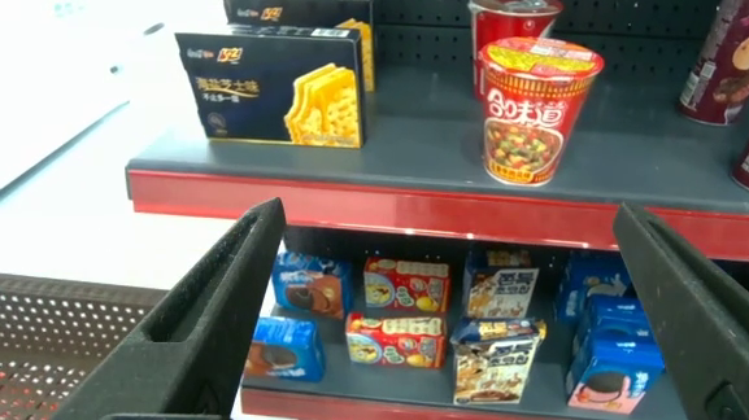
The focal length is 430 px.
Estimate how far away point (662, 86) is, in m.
0.55
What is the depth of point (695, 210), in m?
0.36
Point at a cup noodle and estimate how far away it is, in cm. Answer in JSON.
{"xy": [535, 106], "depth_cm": 31.2}
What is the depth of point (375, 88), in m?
0.52
